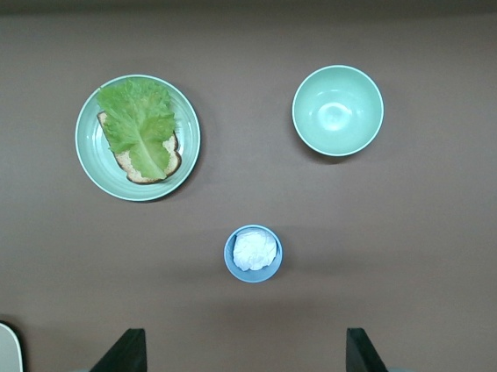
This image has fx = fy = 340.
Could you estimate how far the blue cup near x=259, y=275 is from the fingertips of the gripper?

35.7cm

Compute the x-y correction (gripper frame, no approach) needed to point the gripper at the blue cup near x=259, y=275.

0.5cm left; 7.3cm down

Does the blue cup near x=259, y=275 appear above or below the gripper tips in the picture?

above

